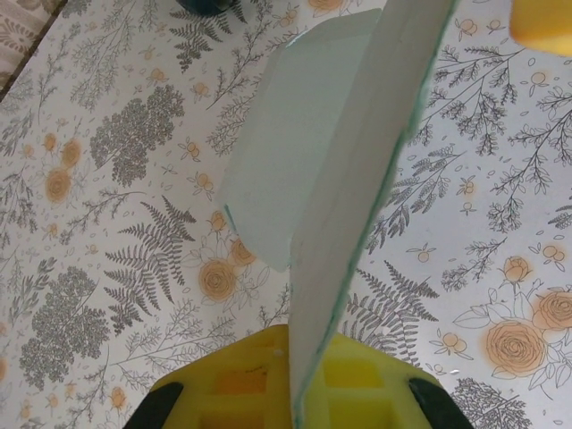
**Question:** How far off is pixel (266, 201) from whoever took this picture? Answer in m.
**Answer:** 0.284 m

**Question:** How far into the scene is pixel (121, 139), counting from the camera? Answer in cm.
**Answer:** 38.4 cm

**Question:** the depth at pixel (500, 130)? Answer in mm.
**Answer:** 268 mm

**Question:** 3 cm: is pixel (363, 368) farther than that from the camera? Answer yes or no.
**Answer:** yes

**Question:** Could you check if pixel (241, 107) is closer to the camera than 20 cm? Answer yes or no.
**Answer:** no

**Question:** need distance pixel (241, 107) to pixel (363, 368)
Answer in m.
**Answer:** 0.307 m

